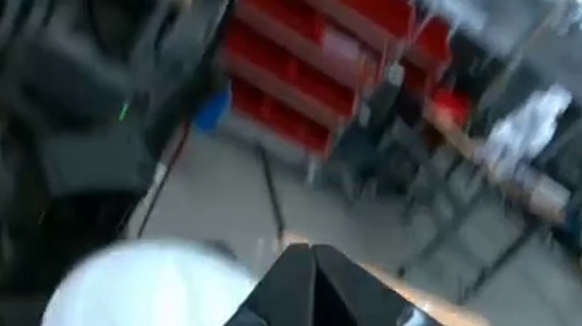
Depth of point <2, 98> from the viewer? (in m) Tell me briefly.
From the lens, point <2, 98> is about 0.307 meters away.
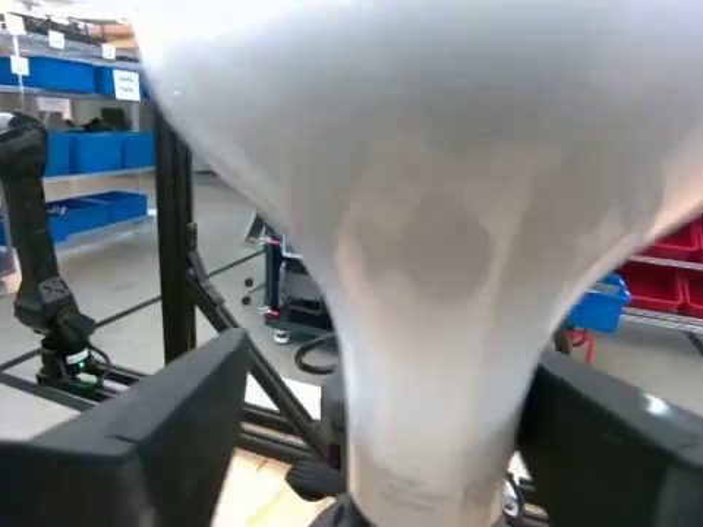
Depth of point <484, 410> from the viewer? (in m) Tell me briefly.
From the lens, point <484, 410> is about 0.075 meters away.
